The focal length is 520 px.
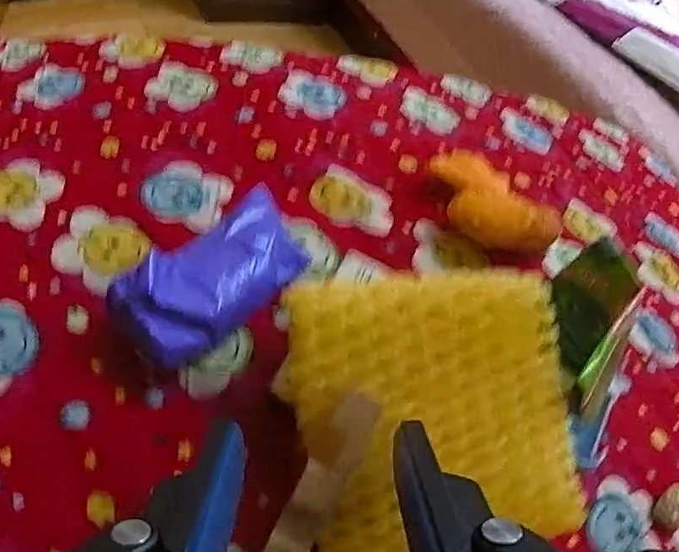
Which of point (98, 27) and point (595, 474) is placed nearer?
point (595, 474)

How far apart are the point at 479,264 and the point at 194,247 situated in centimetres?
12.6

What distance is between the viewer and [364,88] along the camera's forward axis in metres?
0.301

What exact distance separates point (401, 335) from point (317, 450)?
0.121ft

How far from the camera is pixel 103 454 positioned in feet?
0.446

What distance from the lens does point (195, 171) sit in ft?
0.724

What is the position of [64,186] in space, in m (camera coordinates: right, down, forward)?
(-0.116, -0.039, 0.197)

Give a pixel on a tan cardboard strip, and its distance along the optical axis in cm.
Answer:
(306, 529), 12.0 cm

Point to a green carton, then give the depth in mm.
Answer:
(599, 308), 149 mm

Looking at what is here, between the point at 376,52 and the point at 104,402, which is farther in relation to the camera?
the point at 376,52

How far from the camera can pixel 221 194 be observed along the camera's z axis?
21.5 centimetres

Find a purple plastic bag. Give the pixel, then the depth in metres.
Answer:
(204, 291), 0.156 metres

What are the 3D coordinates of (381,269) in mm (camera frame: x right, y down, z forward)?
(17, -3, 210)

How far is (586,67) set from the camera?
32.64 inches

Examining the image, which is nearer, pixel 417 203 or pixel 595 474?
pixel 595 474

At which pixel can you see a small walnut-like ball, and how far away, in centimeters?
[671,508], 16.0 centimeters

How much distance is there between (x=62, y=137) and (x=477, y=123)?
23.9 cm

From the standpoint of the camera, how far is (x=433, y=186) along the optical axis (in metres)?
0.255

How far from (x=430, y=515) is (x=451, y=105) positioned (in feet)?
0.938

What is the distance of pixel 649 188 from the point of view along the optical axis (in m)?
0.333

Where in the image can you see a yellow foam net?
[442, 410]

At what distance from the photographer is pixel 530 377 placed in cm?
13.1

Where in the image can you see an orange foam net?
[493, 206]
